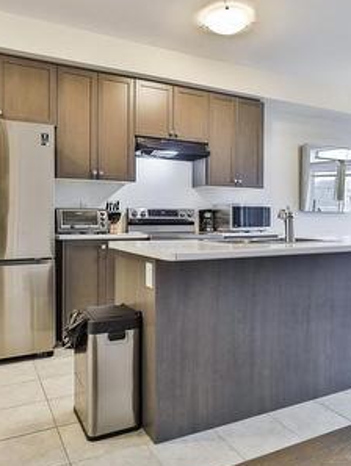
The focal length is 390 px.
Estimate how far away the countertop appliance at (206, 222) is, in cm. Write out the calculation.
Edges: (207, 208), (207, 232)
True span ≈ 28.6 cm
Apparent span = 232 − 208 = 24 px
Depth = focal length × true span ÷ apparent span = 390 × 28.6 ÷ 24 = 464.8 cm
